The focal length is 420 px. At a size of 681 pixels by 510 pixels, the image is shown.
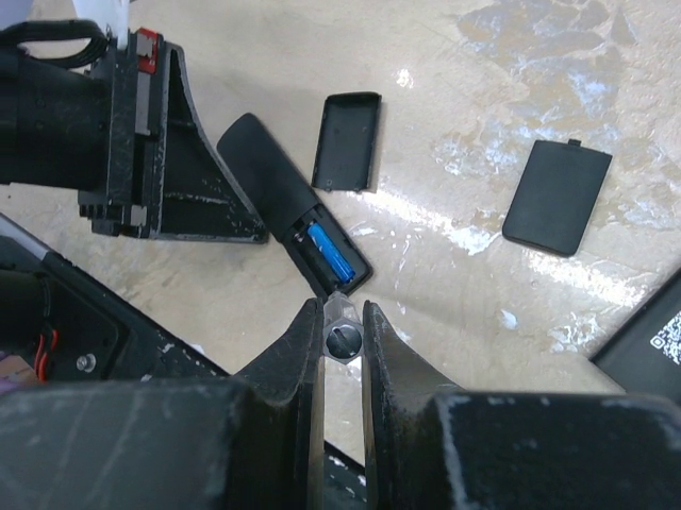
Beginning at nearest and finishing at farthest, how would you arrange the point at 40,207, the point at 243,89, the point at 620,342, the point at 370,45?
1. the point at 620,342
2. the point at 370,45
3. the point at 243,89
4. the point at 40,207

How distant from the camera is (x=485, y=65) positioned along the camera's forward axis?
0.247m

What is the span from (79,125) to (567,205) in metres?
0.235

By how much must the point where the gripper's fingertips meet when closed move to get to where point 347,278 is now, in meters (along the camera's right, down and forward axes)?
(0.001, -0.008, 0.094)

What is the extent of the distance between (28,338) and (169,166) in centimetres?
21.5

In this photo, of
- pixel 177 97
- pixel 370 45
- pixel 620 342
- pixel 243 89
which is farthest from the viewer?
pixel 243 89

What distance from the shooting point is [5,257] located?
376 millimetres

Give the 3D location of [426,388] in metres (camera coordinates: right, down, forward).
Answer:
(0.014, 0.023, 0.076)

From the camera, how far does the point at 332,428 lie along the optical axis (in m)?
0.242

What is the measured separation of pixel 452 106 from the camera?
250mm

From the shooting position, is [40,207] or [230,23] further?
[40,207]

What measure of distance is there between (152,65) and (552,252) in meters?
0.217

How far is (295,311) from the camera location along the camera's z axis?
0.870 ft

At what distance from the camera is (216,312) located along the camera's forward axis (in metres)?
0.288

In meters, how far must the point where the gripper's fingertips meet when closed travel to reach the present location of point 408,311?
0.096

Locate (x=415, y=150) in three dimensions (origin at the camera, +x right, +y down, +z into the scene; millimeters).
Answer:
(40, -68, 254)

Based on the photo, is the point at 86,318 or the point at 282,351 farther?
the point at 86,318

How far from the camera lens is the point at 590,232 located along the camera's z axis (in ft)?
0.690

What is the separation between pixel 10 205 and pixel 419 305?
0.415 meters

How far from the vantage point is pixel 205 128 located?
32.3cm

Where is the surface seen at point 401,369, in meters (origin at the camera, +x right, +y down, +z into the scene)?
(0.011, 0.022, 0.087)

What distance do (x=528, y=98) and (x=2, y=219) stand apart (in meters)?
0.469

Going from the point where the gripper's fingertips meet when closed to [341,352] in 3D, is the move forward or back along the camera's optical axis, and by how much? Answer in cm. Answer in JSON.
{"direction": "back", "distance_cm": 2.7}

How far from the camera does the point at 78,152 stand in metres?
0.188

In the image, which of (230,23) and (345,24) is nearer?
(345,24)

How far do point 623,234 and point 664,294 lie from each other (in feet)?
0.114

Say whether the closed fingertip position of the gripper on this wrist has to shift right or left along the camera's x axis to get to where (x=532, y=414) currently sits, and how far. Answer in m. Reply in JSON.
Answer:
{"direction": "right", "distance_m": 0.016}
